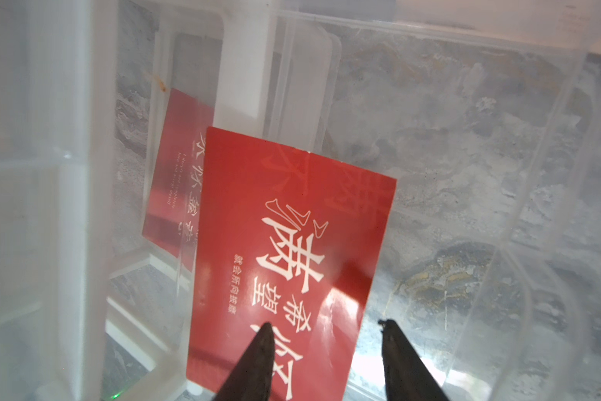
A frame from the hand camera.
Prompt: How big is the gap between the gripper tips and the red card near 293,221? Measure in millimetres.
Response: Distance is 43mm.

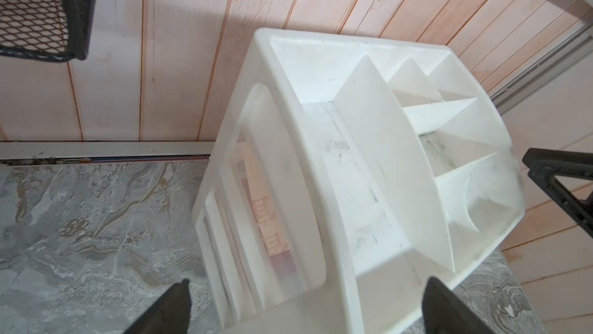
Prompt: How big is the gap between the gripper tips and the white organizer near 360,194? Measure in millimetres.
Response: Distance is 151mm.

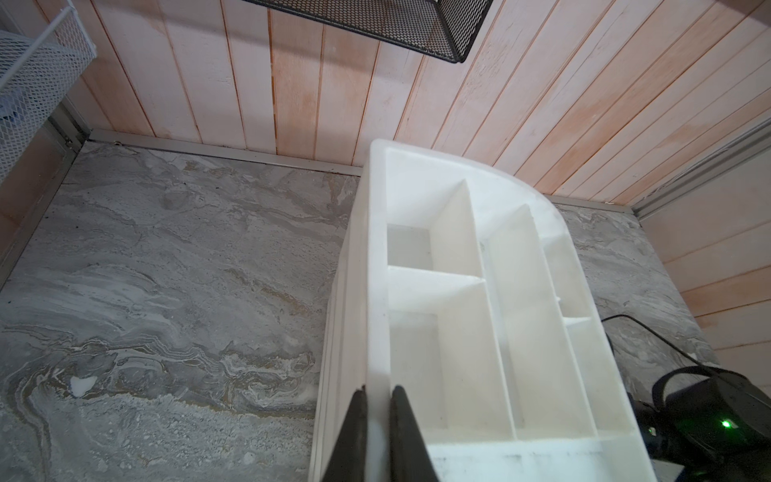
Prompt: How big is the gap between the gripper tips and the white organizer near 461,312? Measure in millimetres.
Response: Distance is 90mm.

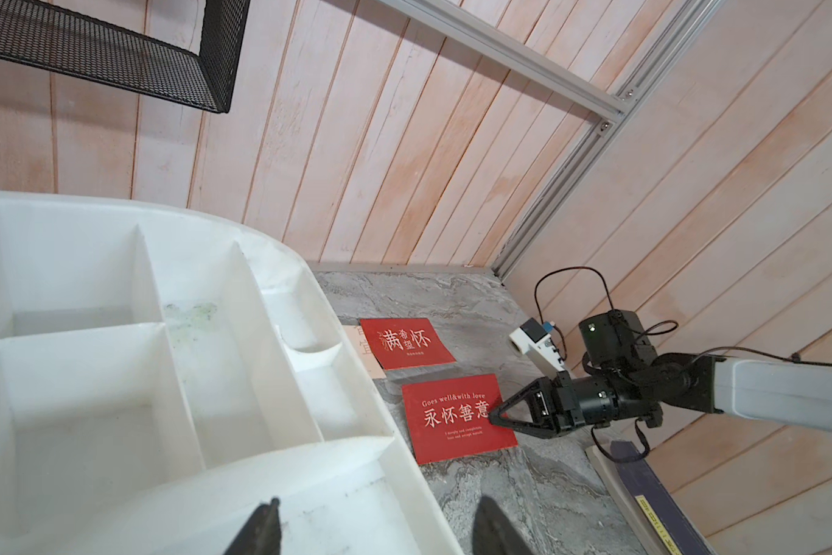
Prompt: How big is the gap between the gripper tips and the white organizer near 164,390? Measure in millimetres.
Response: Distance is 115mm.

